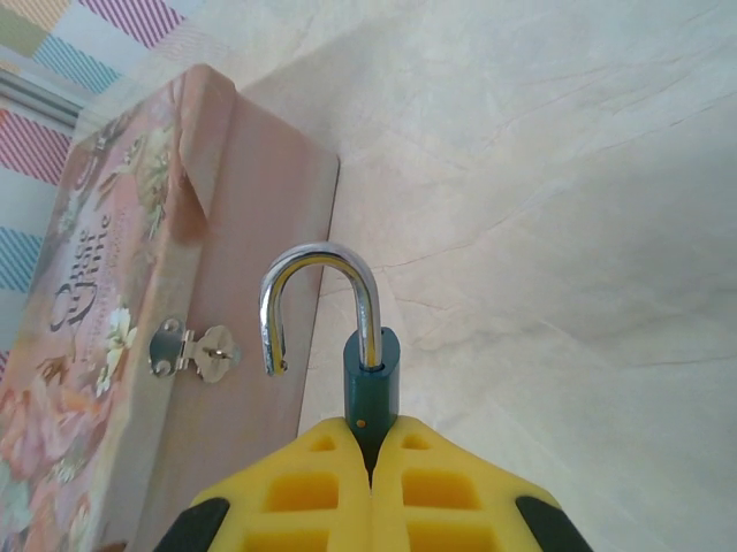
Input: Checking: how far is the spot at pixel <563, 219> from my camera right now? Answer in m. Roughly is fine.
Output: Looks like 0.16 metres.
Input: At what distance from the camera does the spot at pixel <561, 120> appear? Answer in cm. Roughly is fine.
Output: It's about 17 centimetres away.
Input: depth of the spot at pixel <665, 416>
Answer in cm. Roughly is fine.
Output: It's 13 centimetres away.
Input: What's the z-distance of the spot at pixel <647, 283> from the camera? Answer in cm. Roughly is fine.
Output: That's 14 centimetres.
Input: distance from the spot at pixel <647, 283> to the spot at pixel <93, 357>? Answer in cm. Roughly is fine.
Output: I'd say 21 centimetres.
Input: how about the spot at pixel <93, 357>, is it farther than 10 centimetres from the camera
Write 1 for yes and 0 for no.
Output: 1
